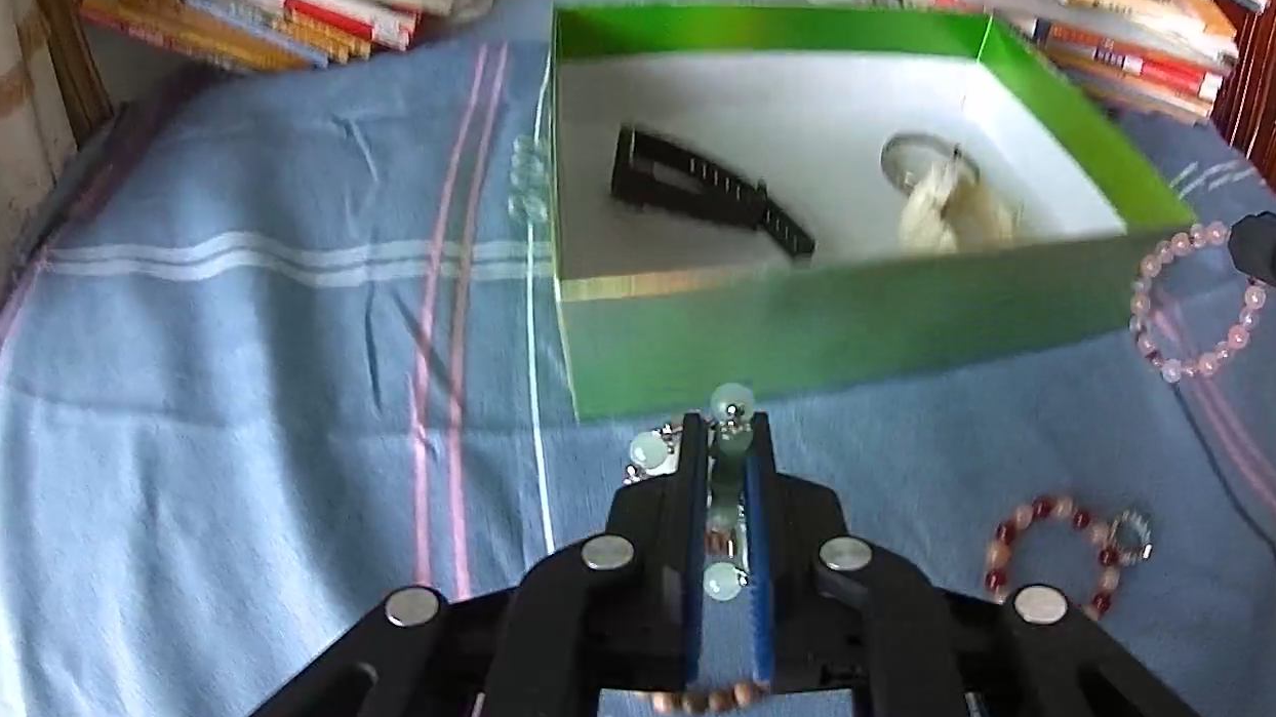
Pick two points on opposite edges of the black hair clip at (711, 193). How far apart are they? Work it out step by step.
True size ≈ 8.7 cm
Edge pixels: (614, 160), (796, 222)
Size in the image = √((796 - 614)² + (222 - 160)²) = 192 px
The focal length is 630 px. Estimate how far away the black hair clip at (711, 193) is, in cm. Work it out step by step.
Distance from the camera = focal length · true size / size in the image = 630 · 8.7 / 192 = 28.5 cm
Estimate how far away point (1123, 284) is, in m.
0.241
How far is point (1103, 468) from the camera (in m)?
0.221
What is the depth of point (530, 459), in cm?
21.0
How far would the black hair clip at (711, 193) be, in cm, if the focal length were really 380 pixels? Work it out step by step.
Distance from the camera = focal length · true size / size in the image = 380 · 8.7 / 192 = 17.2 cm
